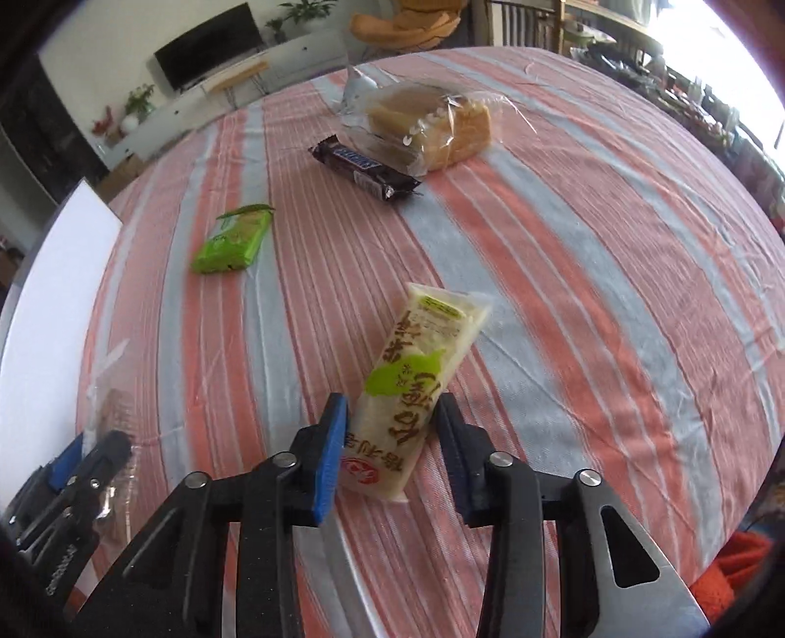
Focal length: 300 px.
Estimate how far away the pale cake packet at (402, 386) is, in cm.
11.8
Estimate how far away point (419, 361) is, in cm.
11.9
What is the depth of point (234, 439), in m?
0.133
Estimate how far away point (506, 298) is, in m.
0.144
